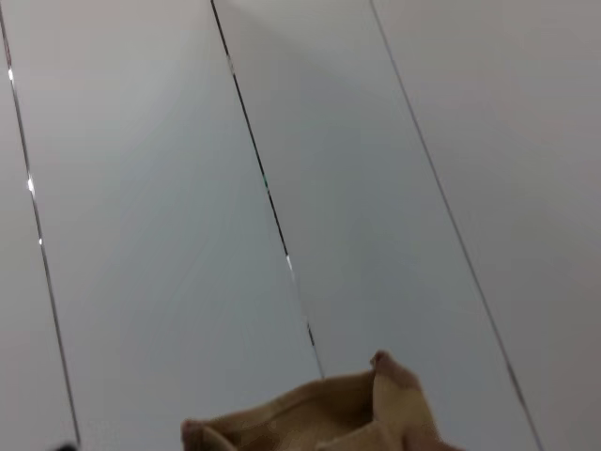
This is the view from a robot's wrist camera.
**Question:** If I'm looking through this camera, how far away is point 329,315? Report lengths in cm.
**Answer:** Around 95.5 cm

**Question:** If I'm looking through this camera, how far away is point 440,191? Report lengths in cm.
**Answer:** Around 72.6 cm

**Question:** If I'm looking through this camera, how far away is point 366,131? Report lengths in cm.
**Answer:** Around 82.5 cm

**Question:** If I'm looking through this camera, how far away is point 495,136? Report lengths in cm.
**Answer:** Around 66.3 cm

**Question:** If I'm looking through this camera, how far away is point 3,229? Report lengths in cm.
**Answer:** Around 82.0 cm

